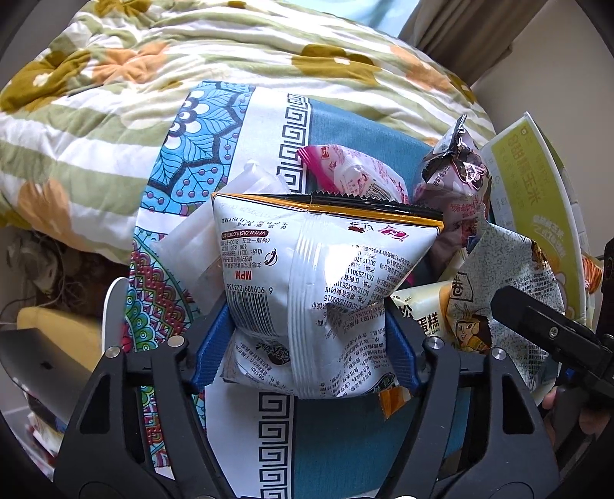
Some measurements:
Range to the flowered quilt located at <154, 77>? Roughly is fine. Approx. 42 cm
What's the depth to the patterned cloth located at <276, 434>? Roughly is fine. Approx. 13 cm
Need depth of the yellow cake packet located at <422, 311> from the camera. Roughly is fine. Approx. 14 cm
